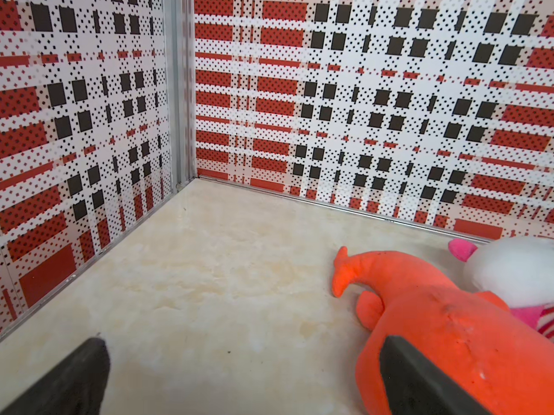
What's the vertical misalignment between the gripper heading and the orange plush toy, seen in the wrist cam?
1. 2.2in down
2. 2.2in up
1
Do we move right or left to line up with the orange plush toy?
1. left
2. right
2
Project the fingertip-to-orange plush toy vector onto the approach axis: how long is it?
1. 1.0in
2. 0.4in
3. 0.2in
1
